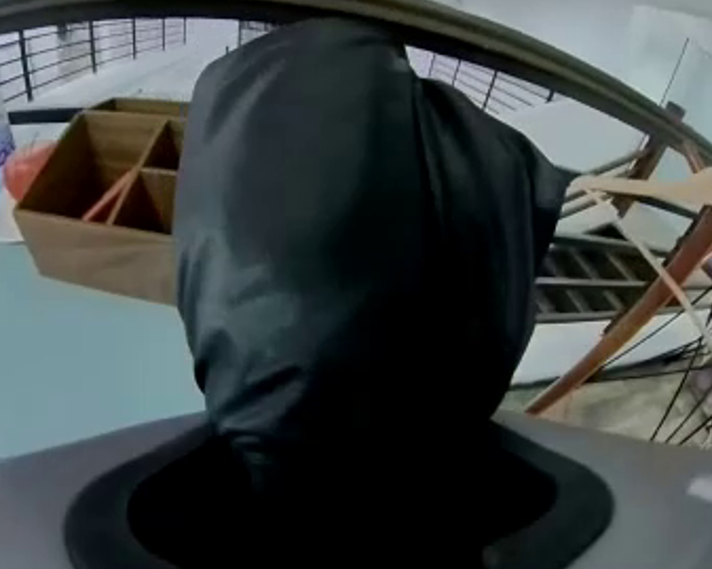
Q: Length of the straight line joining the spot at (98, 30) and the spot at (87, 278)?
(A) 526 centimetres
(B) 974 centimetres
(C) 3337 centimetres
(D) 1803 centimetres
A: (A) 526 centimetres
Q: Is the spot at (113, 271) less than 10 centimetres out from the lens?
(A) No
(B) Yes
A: (A) No
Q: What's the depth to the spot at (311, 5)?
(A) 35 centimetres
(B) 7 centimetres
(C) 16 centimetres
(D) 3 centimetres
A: (A) 35 centimetres
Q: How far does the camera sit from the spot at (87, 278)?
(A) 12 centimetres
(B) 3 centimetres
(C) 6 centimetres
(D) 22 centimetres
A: (D) 22 centimetres
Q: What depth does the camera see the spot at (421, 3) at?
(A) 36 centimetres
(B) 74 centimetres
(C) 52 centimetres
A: (A) 36 centimetres
